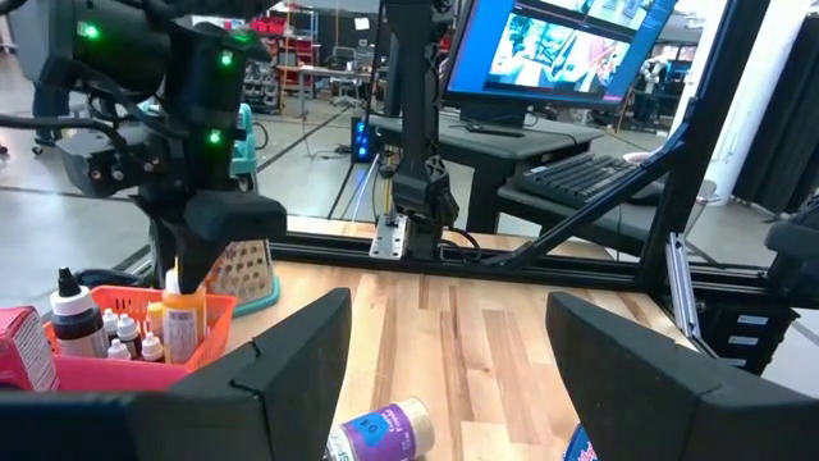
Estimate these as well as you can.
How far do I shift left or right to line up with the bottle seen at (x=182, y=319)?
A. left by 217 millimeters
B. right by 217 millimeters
A. left by 217 millimeters
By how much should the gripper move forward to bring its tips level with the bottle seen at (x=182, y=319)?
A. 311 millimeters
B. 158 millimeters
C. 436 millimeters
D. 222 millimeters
D. 222 millimeters
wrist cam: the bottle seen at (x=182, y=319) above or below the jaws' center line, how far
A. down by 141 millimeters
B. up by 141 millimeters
A. down by 141 millimeters
